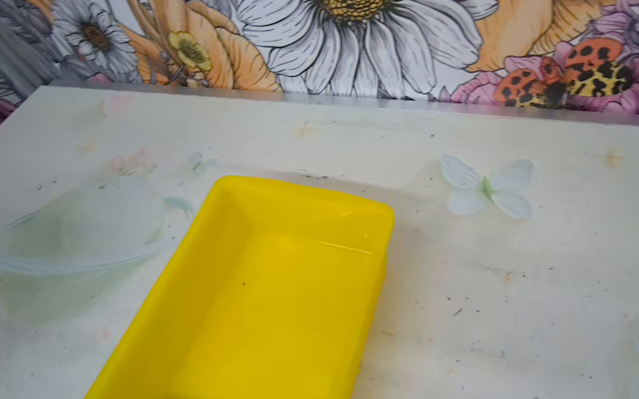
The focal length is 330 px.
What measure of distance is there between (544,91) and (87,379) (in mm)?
600

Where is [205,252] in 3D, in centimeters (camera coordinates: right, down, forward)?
(-10.3, 4.9, 32.1)

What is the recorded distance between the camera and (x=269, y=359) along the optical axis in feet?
0.972

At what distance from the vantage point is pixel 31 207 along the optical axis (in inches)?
19.69

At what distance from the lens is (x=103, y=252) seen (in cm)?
42.3

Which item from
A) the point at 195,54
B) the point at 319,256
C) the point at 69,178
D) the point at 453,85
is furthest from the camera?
the point at 195,54

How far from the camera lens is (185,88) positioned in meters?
0.636

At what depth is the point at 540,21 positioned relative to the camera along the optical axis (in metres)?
0.364

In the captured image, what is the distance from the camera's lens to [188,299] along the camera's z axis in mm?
305

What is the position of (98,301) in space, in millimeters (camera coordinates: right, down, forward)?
(-236, 107, 384)

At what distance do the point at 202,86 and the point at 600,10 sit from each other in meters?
0.566

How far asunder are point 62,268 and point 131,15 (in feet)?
1.166

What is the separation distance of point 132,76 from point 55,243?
1.081ft

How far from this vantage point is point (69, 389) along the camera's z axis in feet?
1.084

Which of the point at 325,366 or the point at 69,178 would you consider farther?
the point at 69,178

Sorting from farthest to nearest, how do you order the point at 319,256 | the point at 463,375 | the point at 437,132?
1. the point at 437,132
2. the point at 319,256
3. the point at 463,375

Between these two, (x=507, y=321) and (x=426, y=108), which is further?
(x=426, y=108)

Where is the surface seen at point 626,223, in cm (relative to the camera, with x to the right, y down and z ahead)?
(30.9, 2.1, 29.3)

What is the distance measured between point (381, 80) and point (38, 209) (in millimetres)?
490

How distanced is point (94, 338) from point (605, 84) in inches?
25.14

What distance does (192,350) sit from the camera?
31.5 centimetres

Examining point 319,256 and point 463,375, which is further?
point 319,256

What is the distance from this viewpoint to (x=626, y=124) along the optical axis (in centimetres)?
36.7
